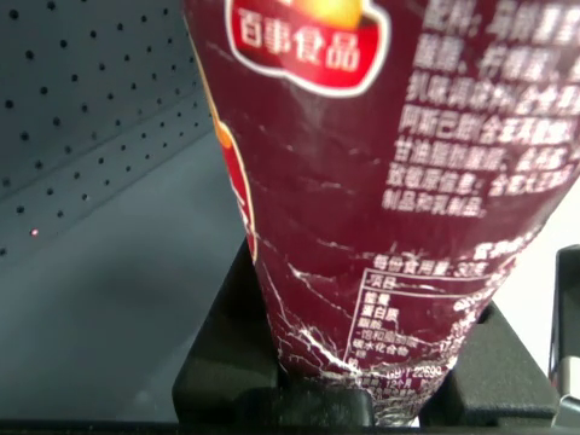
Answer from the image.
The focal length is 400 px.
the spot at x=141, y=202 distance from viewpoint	15in
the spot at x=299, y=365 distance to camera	3in
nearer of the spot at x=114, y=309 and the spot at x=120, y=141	The spot at x=114, y=309
